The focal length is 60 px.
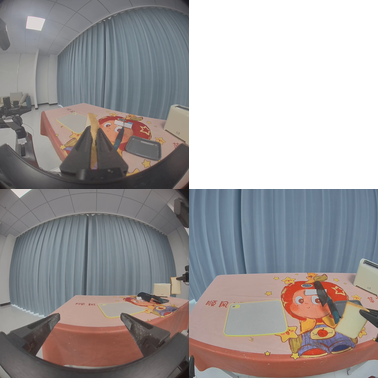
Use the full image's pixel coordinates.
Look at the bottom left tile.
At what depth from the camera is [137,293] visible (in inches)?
51.51

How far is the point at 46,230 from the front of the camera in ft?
3.952

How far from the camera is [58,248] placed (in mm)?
1198

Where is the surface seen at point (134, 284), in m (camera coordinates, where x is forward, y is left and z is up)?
(1.268, -0.861, -0.020)

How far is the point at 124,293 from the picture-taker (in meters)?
1.266

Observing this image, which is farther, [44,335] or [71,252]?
[71,252]

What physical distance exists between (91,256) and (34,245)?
5.758 feet

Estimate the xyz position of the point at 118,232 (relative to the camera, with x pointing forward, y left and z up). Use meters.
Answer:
(1.265, -0.608, 1.224)

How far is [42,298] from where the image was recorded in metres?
1.191

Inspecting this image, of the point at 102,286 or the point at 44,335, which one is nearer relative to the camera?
the point at 44,335

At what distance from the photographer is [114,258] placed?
4.144 ft

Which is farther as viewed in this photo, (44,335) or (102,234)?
(102,234)

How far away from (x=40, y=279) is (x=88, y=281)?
116.3cm

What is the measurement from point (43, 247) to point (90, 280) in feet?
4.896

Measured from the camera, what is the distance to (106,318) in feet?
0.831

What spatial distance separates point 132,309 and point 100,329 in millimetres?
245

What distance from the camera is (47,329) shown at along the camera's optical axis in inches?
2.20

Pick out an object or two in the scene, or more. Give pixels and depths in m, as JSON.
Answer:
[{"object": "board", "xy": [119, 308], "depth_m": 0.352}]
